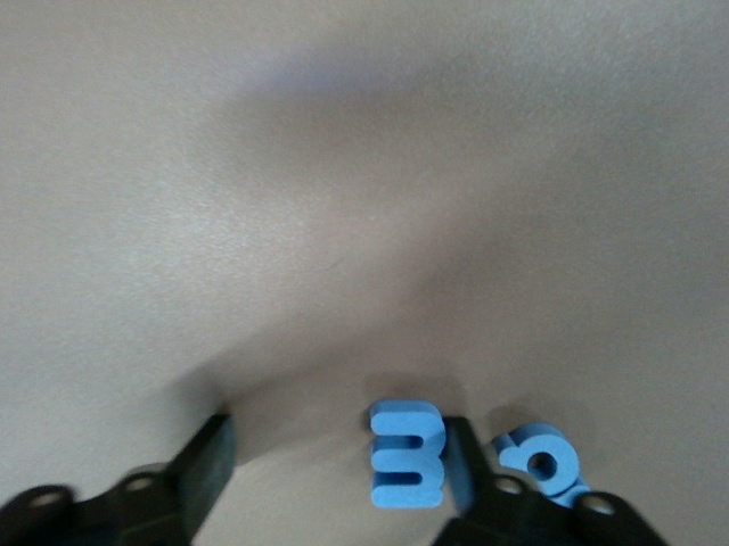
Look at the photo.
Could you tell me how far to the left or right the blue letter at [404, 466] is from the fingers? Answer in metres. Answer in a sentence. The side-to-side move that centers the gripper on the blue letter at [404, 466] is 0.022 m right.
